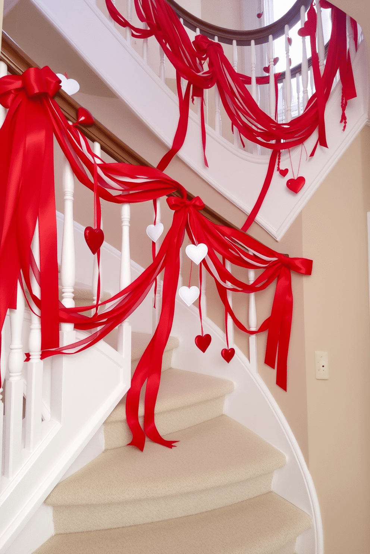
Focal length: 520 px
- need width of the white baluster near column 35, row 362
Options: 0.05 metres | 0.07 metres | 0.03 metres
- 0.05 metres
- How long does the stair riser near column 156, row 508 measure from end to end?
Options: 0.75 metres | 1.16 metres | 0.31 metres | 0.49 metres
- 0.75 metres
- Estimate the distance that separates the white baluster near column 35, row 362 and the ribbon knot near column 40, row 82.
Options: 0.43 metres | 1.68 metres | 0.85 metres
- 0.85 metres
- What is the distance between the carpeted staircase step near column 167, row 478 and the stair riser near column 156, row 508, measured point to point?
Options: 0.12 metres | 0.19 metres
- 0.12 metres
